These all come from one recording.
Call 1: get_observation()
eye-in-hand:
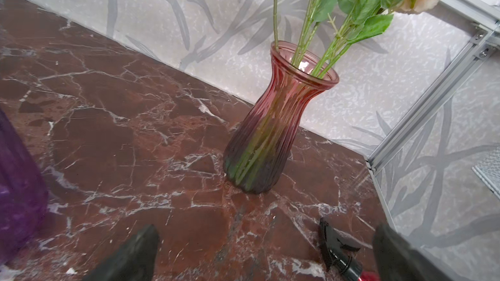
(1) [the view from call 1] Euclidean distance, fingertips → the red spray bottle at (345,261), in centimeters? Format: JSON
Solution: {"estimate_cm": 28.0}
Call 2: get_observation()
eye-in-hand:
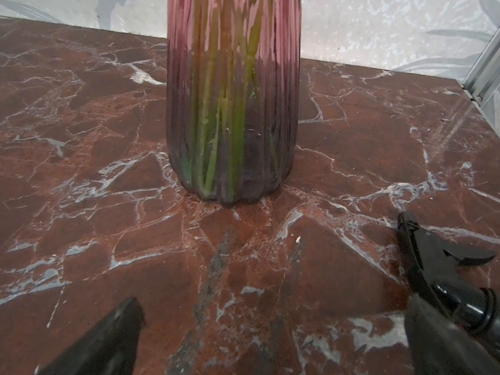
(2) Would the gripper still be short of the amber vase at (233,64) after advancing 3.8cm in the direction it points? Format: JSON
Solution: {"estimate": true}
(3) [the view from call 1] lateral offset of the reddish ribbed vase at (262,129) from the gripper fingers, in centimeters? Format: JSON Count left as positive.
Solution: {"left_cm": -0.3}
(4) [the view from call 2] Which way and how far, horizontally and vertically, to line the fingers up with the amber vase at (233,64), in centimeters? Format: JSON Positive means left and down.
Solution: {"left_cm": 1.8, "down_cm": -6.6}
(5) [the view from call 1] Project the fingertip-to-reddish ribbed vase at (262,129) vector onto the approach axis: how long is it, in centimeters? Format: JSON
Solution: {"estimate_cm": 20.9}
